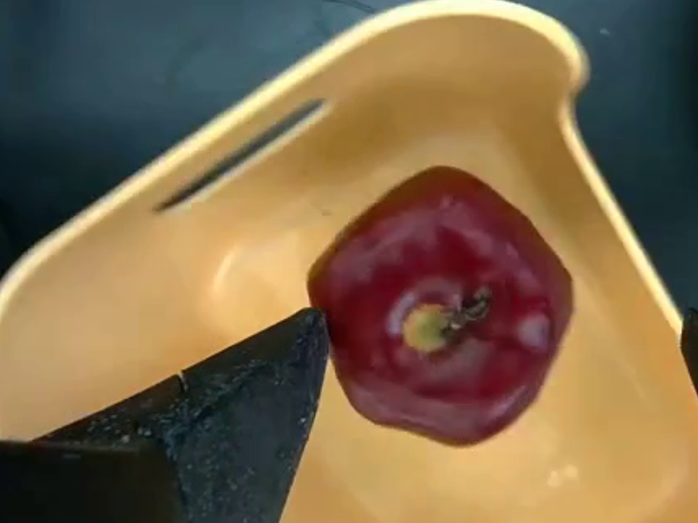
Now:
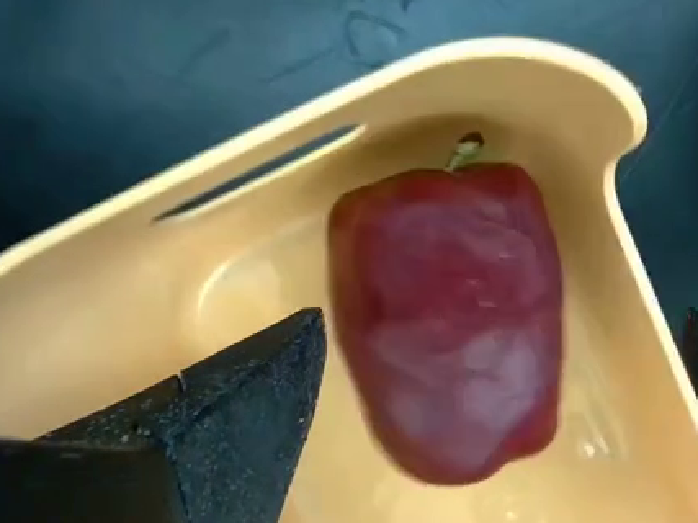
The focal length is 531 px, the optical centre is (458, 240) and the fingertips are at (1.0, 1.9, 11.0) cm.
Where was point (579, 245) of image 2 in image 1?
[553, 186]
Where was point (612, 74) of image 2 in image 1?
[542, 19]
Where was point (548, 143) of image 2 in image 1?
[505, 92]
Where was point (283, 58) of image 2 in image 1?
[263, 52]
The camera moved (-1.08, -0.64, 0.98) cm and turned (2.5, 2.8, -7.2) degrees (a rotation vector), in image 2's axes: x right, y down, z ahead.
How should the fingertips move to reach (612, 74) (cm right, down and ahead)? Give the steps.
Match in image 1: (542, 19)
Lens distortion: small
Corrected for the turn = (542, 19) rotated by (-2.5, -2.8, 7.2) degrees = (539, 57)
Parallax in x = 539 − 612 = -73 px
Pixels from centre = 539 − 458 = 81 px
Depth = (focal length × move right − pixels from centre × move ahead) ÷ parallax = (531 × (-1.08) − 81 × 0.98) ÷ (-73) = (-573.48 − 79.38) ÷ (-73) = -652.86 ÷ (-73) = 8.9 cm
Right of the camera = (x − centre x) × depth ÷ focal length = (612 − 458) × 8.9 ÷ 531 = 2.6 cm
Down from the camera = (y − centre y) × depth ÷ focal length = (74 − 240) × 8.9 ÷ 531 = -2.8 cm
From the fingertips = (right, down, depth) − fingertips = (2.6, -2.8, 8.9) − (1.0, 1.9, 11.0) = (1.6, -4.7, -2.1) cm
Is that point where the fingertips would close? no
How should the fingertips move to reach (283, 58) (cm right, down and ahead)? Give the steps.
Match in image 1: (263, 52)
Lens distortion: small
Corrected for the turn = (263, 52) rotated by (-2.5, -2.8, 7.2) degrees = (260, 50)
Parallax in x = 260 − 283 = -23 px
Pixels from centre = 260 − 458 = -198 px
Depth = (focal length × move right − pixels from centre × move ahead) ÷ parallax = (531 × (-1.08) − (-198) × 0.98) ÷ (-23) = (-573.48 − (-194.04)) ÷ (-23) = -379.44 ÷ (-23) = 16.5 cm
Right of the camera = (x − centre x) × depth ÷ focal length = (283 − 458) × 16.5 ÷ 531 = -5.4 cm
Down from the camera = (y − centre y) × depth ÷ focal length = (58 − 240) × 16.5 ÷ 531 = -5.7 cm
From the fingertips = (right, down, depth) − fingertips = (-5.4, -5.7, 16.5) − (1.0, 1.9, 11.0) = (-6.4, -7.6, 5.5) cm
Is that point where the fingertips would close? no
